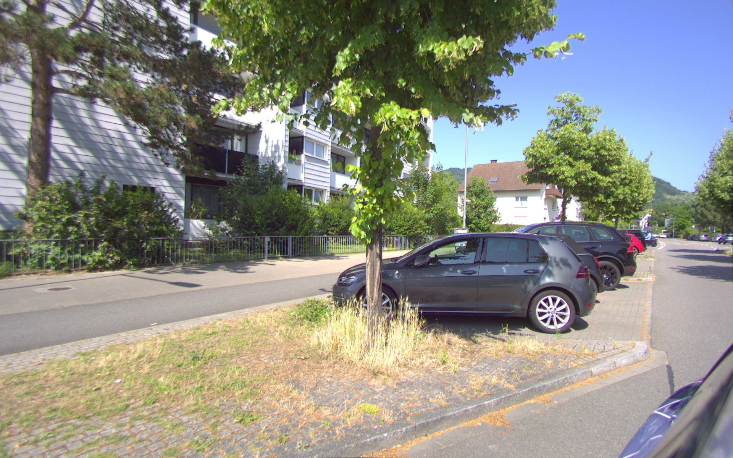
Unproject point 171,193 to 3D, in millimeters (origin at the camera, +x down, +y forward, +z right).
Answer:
(-1279, 16314, -8166)

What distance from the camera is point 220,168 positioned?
1816cm

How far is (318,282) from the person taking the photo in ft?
30.3

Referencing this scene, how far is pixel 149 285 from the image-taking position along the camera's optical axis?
26.0ft

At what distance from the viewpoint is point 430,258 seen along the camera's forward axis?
5.90m

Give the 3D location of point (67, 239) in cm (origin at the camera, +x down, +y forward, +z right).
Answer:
(33, 891, -692)

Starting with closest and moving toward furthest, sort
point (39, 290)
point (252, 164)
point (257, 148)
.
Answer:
point (39, 290) < point (252, 164) < point (257, 148)

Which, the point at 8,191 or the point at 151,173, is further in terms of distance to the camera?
the point at 151,173

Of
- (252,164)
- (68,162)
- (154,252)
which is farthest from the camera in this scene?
(252,164)

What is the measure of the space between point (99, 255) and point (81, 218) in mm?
948

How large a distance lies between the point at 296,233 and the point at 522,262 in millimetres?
10528

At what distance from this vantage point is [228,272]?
10088mm

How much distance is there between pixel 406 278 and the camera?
233 inches

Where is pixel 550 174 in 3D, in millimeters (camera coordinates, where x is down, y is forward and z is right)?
(-1653, 12941, 6463)

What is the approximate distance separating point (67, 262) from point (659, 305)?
42.8ft

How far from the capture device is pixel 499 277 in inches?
224

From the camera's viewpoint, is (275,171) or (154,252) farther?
(275,171)

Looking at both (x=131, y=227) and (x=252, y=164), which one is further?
(x=252, y=164)

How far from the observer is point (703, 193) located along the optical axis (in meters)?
26.7

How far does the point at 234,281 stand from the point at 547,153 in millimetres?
10211

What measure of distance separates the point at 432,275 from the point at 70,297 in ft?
20.4

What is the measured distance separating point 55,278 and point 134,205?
124 inches

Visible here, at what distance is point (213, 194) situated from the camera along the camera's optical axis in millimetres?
19429
